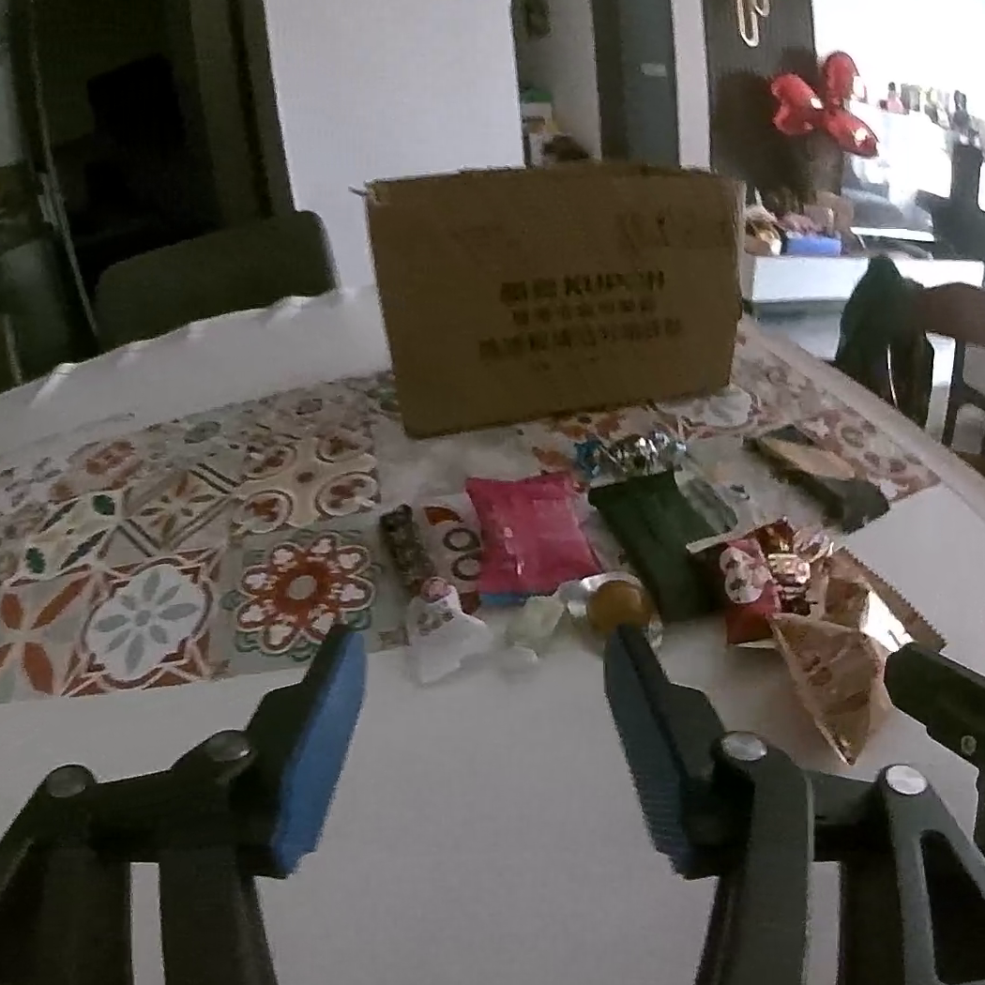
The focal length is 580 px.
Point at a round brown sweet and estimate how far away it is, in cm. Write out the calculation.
Location: (618, 604)
Edge pixels: (587, 614), (649, 597)
Apparent size = sqrt((649 - 587)**2 + (614 - 597)**2) = 64 px
True size ~ 2.7 cm
Depth = focal length * true size / apparent size = 580 * 2.7 / 64 = 24.5 cm
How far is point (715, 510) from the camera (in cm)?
28.6
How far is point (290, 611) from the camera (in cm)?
25.7
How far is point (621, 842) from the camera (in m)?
0.159
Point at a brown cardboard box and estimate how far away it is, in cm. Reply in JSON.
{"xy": [576, 286], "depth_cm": 32.0}
